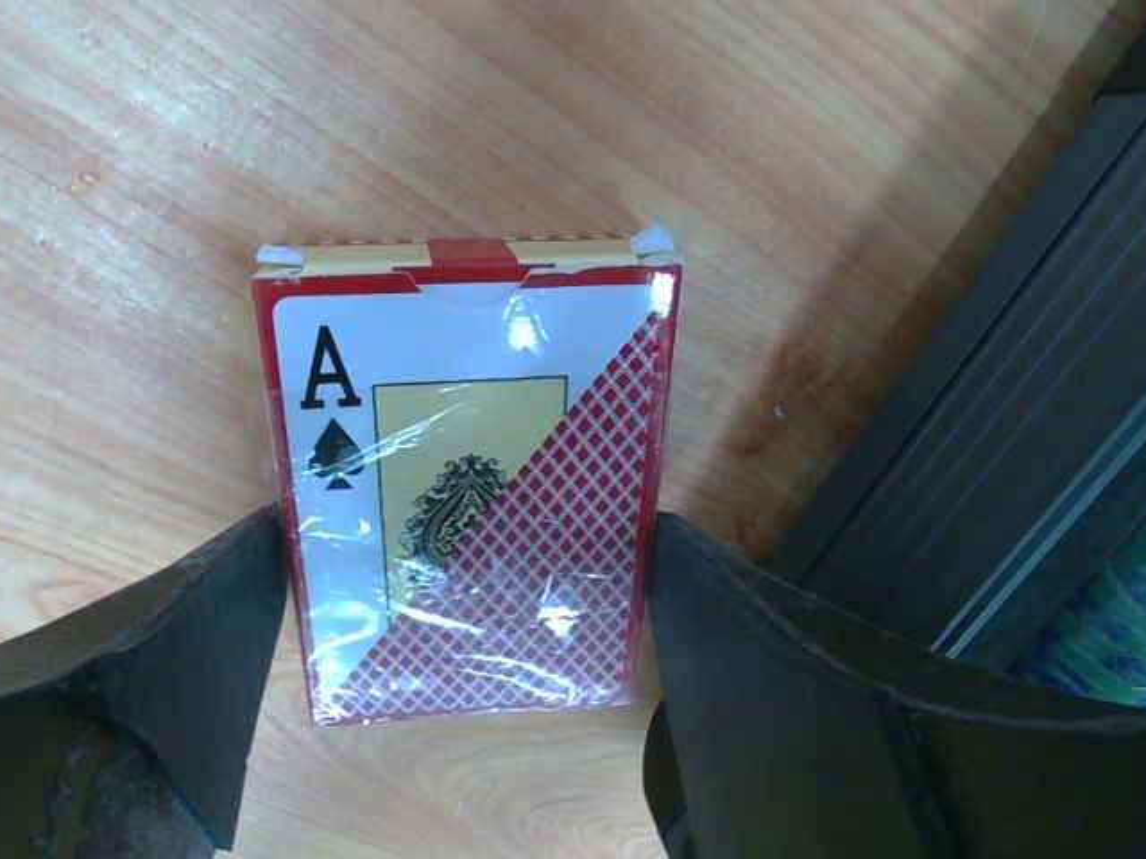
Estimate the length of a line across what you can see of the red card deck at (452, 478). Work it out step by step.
Physical size ≈ 6.2 cm
Edges: (281, 486), (657, 469)
Apparent size = √((657 − 281)² + (486 − 469)²) = 376 px
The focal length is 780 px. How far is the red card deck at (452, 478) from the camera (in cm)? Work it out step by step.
Depth = focal length × physical size / apparent size = 780 × 6.2 / 376 = 12.9 cm
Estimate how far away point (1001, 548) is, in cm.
11.2
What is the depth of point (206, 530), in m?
0.15
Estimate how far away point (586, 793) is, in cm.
19.6
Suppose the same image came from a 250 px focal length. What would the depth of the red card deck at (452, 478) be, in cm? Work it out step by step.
Depth = focal length × physical size / apparent size = 250 × 6.2 / 376 = 4.1 cm
